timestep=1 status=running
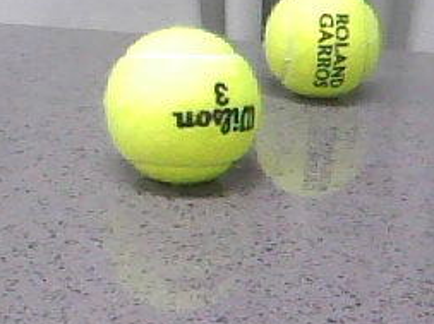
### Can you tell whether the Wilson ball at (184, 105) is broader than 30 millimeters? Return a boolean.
True

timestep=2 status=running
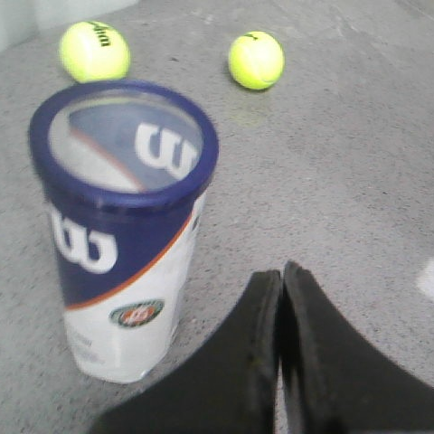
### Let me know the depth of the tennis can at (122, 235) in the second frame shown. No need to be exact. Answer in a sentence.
The camera is 181 millimeters from the tennis can at (122, 235) in the second frame shown.

